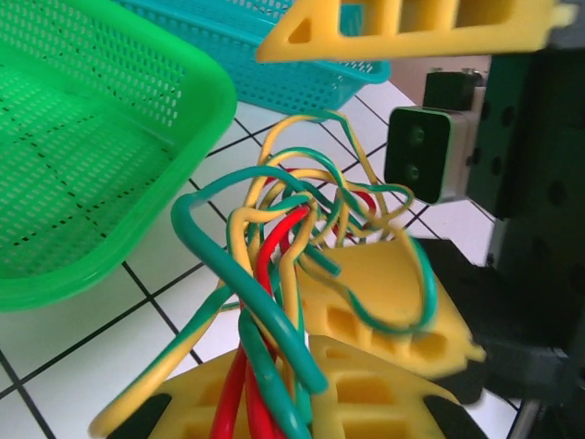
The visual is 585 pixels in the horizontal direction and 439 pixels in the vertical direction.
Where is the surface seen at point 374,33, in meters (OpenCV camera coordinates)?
(0.018, -0.040, 0.079)

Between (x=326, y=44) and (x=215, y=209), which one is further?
(x=215, y=209)

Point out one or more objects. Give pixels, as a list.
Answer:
- cables (275,237)

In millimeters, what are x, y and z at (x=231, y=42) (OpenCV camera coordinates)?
(-61, -178, 367)

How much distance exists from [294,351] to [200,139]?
245 millimetres

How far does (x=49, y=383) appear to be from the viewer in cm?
24.9

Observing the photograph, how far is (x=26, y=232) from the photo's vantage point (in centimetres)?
29.4

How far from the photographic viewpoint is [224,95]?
0.315m

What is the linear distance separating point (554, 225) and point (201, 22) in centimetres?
35.0

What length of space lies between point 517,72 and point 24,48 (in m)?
0.451

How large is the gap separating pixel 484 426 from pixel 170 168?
13.88 inches

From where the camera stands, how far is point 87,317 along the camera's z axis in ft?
0.913

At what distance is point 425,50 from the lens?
2.96 inches

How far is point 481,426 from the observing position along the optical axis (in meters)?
0.329

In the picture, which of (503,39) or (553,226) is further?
(553,226)

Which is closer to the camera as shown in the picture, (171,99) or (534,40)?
(534,40)

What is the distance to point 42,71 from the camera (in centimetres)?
37.6

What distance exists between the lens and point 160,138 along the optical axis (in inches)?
15.05
